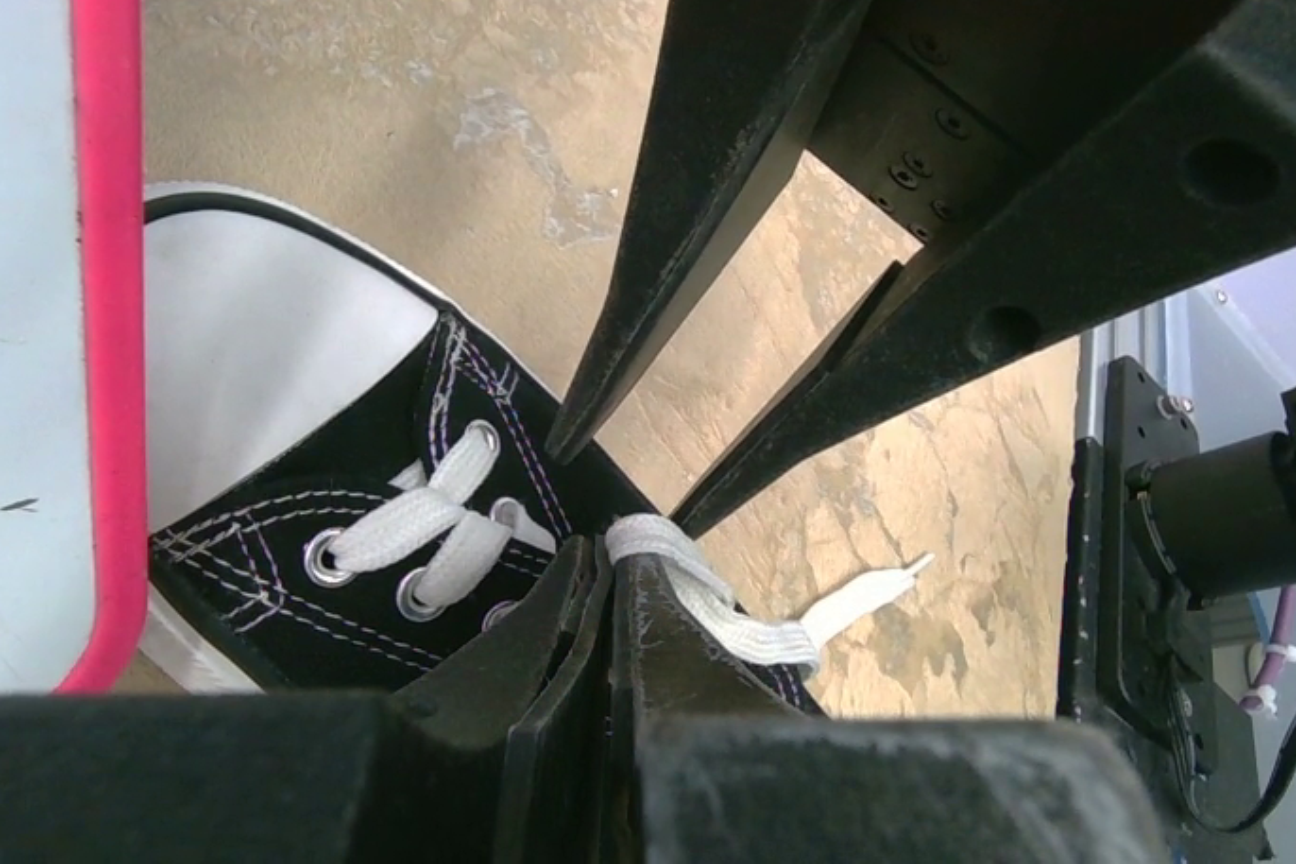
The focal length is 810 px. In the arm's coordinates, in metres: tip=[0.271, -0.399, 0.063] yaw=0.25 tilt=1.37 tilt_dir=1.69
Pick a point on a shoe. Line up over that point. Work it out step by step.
Shoe: pixel (369, 509)
Spot straight below the gripper: (614, 555)
Gap right in the picture ≈ -0.043 m
Gap up in the picture ≈ 0.003 m
Picture right, in the arm's axes = (cos(yaw), sin(yaw)) = (cos(0.25), sin(0.25)) = (0.969, 0.247)
Picture up, in the arm's axes = (-sin(yaw), cos(yaw)) = (-0.247, 0.969)
Move = gap right × picture right + gap up × picture up = -0.043 × (0.969, 0.247) + 0.003 × (-0.247, 0.969) = (-0.042, -0.008) m
Goal = tip + move = (0.271, -0.399) + (-0.042, -0.008) = (0.229, -0.407) m
Length of the move = √((-0.042)² + (-0.008)²) = 0.043 m
Already lined up (within 0.02 m)? 0.043 ≥ 0.02, so no
